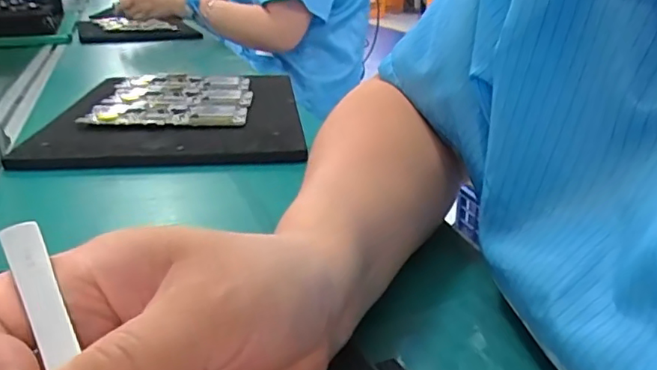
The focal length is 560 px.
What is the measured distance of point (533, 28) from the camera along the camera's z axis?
23.4cm

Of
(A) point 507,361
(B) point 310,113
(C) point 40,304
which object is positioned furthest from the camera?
(B) point 310,113

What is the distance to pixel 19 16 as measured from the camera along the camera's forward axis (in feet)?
3.259

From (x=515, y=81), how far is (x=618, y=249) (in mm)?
82

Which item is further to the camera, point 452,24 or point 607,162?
point 452,24

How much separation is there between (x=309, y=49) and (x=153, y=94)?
571 millimetres

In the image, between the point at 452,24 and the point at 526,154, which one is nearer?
the point at 526,154

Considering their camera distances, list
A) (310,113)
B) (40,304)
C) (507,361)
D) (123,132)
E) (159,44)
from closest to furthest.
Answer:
(40,304) < (507,361) < (123,132) < (159,44) < (310,113)

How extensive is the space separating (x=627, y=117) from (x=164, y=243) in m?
0.177

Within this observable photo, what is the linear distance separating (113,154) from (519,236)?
33.5 cm

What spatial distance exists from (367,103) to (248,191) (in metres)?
0.140

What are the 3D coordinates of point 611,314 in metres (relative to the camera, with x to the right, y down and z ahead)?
(0.103, 0.047, 0.204)

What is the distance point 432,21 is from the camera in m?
0.334

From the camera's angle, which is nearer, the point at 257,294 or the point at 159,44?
the point at 257,294

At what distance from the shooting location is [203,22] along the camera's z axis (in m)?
1.120

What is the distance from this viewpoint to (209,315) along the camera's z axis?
0.151 m

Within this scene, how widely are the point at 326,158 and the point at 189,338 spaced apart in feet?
0.557

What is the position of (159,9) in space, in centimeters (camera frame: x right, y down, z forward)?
(-32.5, -33.6, 108.1)

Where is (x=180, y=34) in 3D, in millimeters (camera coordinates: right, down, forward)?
(-296, -301, 1130)

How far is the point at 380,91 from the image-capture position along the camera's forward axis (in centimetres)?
35.7

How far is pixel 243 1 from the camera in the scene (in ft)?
3.658

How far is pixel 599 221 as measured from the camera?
0.746 ft

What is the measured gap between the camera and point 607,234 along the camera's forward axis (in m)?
0.222
